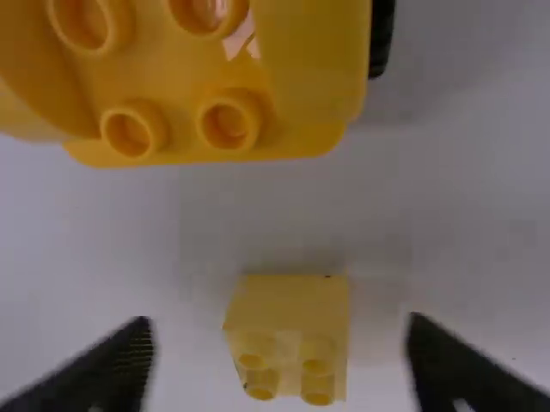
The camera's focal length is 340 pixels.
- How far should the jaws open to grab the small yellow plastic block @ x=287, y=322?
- Approx. 2.9 cm.
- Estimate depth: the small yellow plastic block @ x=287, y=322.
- Approx. 8.1 cm.
